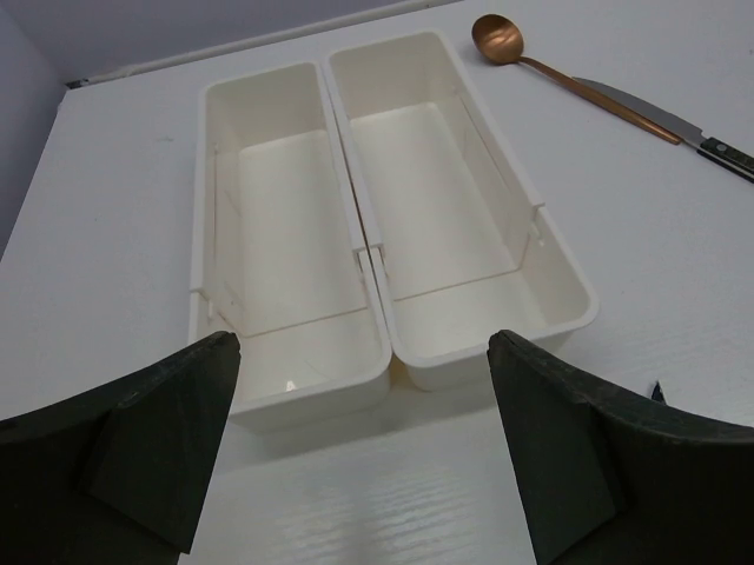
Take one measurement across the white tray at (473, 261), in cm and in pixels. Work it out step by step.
True size ≈ 9.4 cm
Edge pixels: (365, 230), (522, 172)
Size in the image = √((522 - 365)² + (230 - 172)²) = 167 px
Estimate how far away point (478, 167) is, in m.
0.320
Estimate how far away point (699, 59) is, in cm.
38.7
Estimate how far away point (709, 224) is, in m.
0.294
